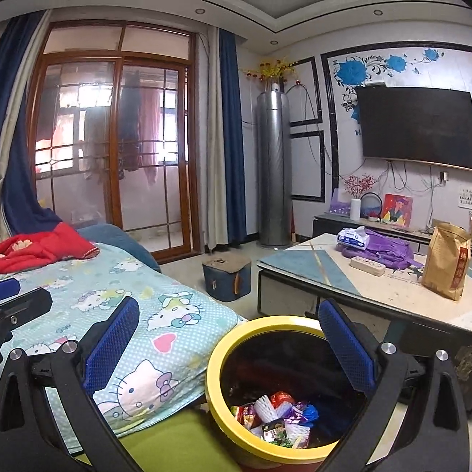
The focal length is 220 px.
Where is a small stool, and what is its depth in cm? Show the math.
Location: (227, 276)
Opposite edges: (204, 280), (251, 274)
Size in the image = sqrt((251 - 204)^2 + (280 - 274)^2) = 47 px
Actual size: about 32.0 cm
Distance = focal length * actual size / size in the image = 220 * 32.0 / 47 = 149.8 cm
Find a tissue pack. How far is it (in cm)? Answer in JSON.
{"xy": [353, 236], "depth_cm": 95.6}
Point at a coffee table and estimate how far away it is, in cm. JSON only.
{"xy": [394, 291], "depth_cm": 60.3}
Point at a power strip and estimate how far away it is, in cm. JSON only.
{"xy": [367, 265], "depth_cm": 77.4}
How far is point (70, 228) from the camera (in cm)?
60.9
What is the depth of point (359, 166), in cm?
186.5
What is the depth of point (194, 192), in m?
2.30
